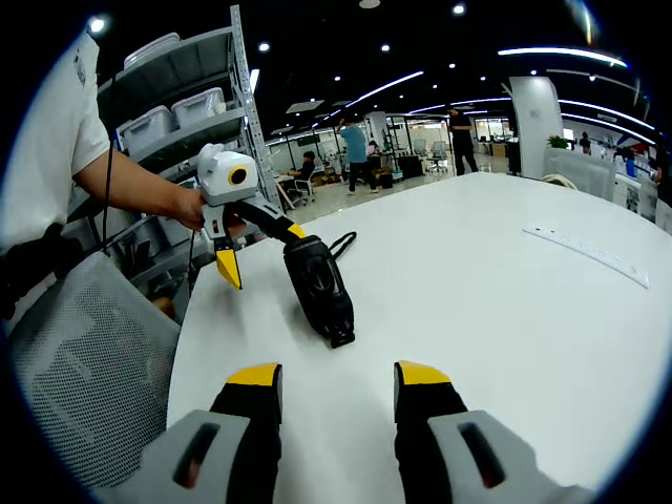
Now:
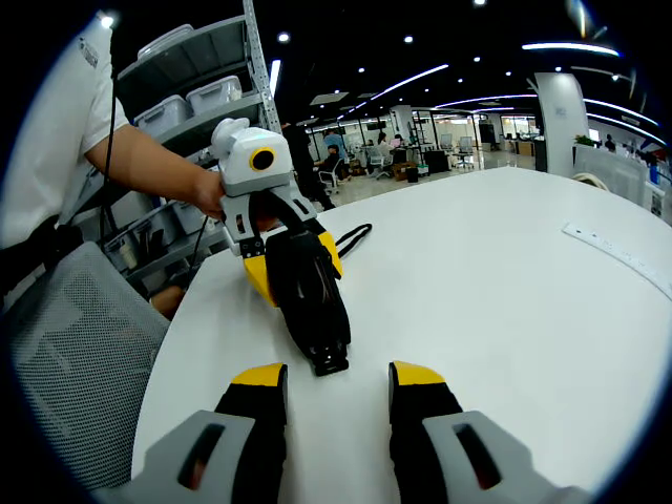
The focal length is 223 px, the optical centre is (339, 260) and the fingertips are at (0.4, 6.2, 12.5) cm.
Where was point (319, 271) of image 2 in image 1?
[331, 268]
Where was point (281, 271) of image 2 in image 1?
[299, 272]
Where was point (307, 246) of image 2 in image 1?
[319, 253]
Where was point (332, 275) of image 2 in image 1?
[338, 273]
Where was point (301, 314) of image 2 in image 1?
[318, 306]
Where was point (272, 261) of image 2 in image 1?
[290, 262]
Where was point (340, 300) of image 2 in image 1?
[347, 294]
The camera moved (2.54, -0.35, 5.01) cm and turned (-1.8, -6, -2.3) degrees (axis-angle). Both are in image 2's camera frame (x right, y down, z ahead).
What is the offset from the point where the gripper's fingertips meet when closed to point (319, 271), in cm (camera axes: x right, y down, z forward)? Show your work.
Match in image 1: (331, 268)
Lens distortion: small
With the camera's turn undone = (331, 268) rotated by (1.8, 6, 2.3) degrees = (354, 261)
Disparity in x = 354 - 319 = 35 px
Pixels from centre = 354 - 339 = 15 px
Depth = (focal length * move right - pixels from centre * move ahead) / disparity = (223 * 2.54 - 15 * 5.01) / 35 = (566.42 - 75.15) / 35 = 491.27 / 35 = 14.0 cm
Right of the camera = (x - centre x) * depth / focal length = (319 - 339) * 14.0 / 223 = -1.3 cm
Down from the camera = (y - centre y) * depth / focal length = (271 - 260) * 14.0 / 223 = 0.7 cm
Offset = (right, down, depth) - fingertips = (-1.3, 0.7, 14.0) - (0.4, 6.2, 12.5) = (-1.7, -5.5, 1.5) cm
If I closed now, would that point be between the fingertips? no
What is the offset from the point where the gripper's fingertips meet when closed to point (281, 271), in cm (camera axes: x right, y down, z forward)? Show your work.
Match in image 1: (299, 272)
Lens distortion: small
With the camera's turn undone = (299, 272) rotated by (1.8, 6, 2.3) degrees = (322, 264)
Disparity in x = 322 - 281 = 41 px
Pixels from centre = 322 - 339 = -17 px
Depth = (focal length * move right - pixels from centre * move ahead) / disparity = (223 * 2.54 - (-17) * 5.01) / 41 = (566.42 - (-85.17)) / 41 = 651.59 / 41 = 15.9 cm
Right of the camera = (x - centre x) * depth / focal length = (281 - 339) * 15.9 / 223 = -4.1 cm
Down from the camera = (y - centre y) * depth / focal length = (271 - 260) * 15.9 / 223 = 0.8 cm
Offset = (right, down, depth) - fingertips = (-4.1, 0.8, 15.9) - (0.4, 6.2, 12.5) = (-4.5, -5.4, 3.4) cm
If I closed now, would that point be between the fingertips? no
